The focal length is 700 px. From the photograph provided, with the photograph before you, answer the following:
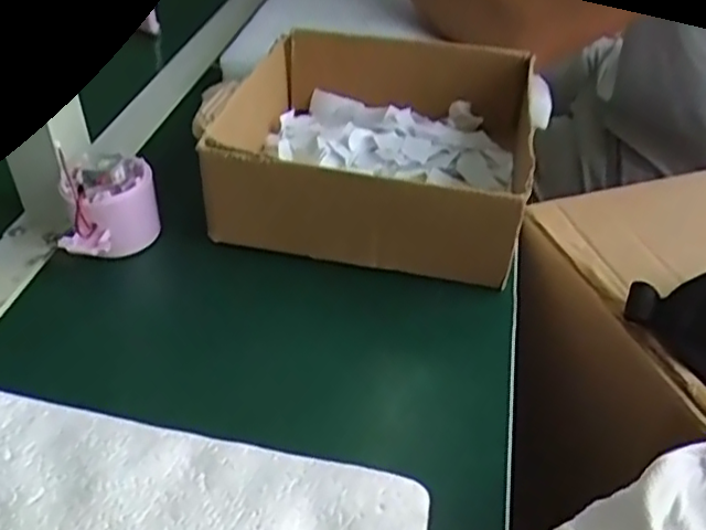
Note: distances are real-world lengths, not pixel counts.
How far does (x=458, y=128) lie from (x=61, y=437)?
367 millimetres

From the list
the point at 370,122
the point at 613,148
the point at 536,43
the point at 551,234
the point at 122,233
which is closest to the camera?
the point at 122,233

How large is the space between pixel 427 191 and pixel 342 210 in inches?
2.20

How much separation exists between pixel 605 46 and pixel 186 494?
0.787 meters

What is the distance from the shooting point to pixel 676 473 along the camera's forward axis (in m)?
0.268

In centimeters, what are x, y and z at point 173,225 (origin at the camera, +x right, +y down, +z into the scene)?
(-12.0, -2.6, 46.8)

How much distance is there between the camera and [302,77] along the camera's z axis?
56.4 centimetres

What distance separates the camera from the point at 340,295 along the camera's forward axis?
44.2 centimetres

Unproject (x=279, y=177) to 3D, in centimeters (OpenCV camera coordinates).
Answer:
(-4.3, -5.2, 41.1)

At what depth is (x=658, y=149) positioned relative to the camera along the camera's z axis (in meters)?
0.754

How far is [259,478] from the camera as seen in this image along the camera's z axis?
12.67 inches

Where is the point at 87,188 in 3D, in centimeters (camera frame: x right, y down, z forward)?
(-16.2, -4.7, 42.7)

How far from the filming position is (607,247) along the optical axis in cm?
47.0

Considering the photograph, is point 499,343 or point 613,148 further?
point 613,148

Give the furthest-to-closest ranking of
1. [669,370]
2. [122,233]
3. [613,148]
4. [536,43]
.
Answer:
1. [613,148]
2. [536,43]
3. [122,233]
4. [669,370]

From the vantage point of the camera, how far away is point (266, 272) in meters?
0.455

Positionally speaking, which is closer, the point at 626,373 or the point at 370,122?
the point at 626,373

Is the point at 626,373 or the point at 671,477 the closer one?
the point at 671,477

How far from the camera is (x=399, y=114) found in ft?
1.765

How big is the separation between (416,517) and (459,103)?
34.4 cm

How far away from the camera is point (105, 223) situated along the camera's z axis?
0.430 meters

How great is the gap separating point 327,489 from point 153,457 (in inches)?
3.31

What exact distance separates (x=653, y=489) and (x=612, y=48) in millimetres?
728
